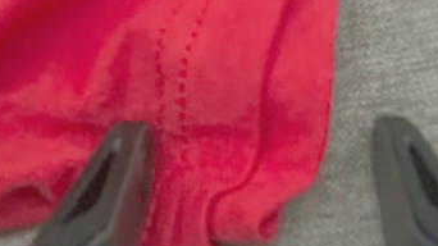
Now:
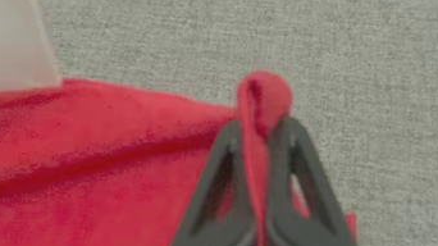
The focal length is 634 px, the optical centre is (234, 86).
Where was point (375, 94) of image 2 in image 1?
out of view
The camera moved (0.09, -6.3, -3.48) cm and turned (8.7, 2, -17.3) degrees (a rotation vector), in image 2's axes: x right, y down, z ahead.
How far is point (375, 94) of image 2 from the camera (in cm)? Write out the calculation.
Match in image 1: out of view, so can't triangulate
Depth by eye ~ 20.4 cm
